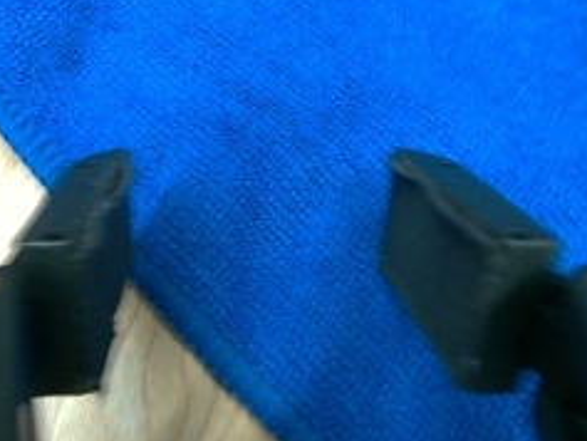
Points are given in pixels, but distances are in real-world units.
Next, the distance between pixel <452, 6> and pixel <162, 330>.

About 10.1 cm, straight-line.

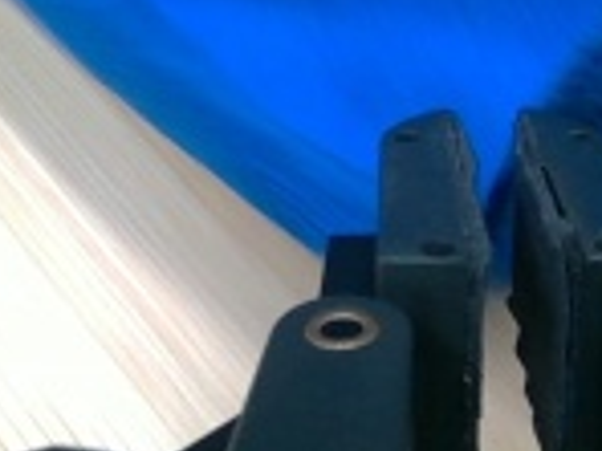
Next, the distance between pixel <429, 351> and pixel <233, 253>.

About 8.9 cm, straight-line.

